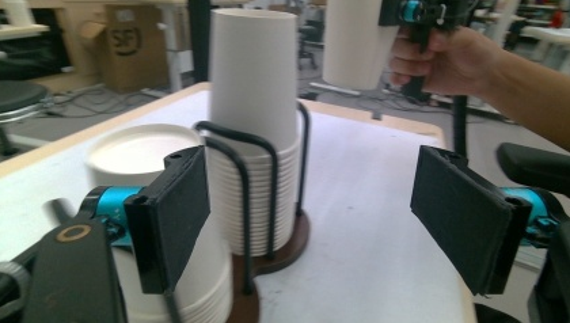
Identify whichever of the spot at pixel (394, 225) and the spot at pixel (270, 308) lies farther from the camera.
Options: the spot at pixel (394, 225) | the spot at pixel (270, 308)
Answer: the spot at pixel (394, 225)
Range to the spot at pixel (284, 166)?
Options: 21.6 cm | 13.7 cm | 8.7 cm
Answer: 21.6 cm
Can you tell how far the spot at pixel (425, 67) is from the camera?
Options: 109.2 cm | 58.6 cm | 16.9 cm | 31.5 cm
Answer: 31.5 cm
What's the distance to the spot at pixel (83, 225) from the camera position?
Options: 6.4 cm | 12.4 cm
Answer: 6.4 cm
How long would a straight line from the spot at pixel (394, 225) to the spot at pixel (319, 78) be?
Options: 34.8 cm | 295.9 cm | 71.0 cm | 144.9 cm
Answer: 295.9 cm
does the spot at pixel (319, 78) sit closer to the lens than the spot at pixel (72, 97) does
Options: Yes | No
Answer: No
